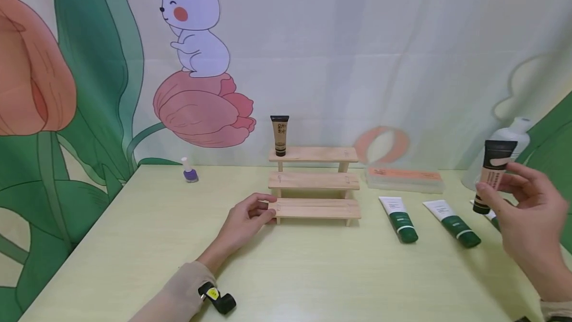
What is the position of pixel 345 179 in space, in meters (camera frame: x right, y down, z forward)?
(0.134, 0.046, 0.560)

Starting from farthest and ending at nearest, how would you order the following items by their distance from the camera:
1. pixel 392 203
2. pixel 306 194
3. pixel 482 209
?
pixel 306 194, pixel 392 203, pixel 482 209

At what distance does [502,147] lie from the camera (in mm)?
374

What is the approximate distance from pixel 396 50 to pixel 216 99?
0.390 m

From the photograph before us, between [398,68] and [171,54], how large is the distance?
45.9cm

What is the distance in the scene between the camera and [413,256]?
19.63 inches

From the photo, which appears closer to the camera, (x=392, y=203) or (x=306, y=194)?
(x=392, y=203)

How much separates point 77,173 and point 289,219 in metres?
0.470

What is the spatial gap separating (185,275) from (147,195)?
13.05 inches

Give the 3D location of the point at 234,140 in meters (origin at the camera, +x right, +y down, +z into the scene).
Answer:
(-0.136, -0.060, 0.658)

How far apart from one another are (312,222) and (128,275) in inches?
14.62

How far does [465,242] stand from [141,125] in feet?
2.600

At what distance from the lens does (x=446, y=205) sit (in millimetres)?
582

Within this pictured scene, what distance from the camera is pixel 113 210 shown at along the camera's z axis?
0.594m

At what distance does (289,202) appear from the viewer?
55.9cm

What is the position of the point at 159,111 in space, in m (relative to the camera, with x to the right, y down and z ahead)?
(-0.300, -0.131, 0.583)

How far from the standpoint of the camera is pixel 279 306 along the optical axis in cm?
41.9

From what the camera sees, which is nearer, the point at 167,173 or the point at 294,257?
the point at 294,257

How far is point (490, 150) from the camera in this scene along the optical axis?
38.2 cm

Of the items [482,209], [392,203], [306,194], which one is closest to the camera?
[482,209]

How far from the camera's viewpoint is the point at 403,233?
0.509 meters

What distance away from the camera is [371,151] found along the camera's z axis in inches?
26.21

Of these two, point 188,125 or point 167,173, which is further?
point 167,173
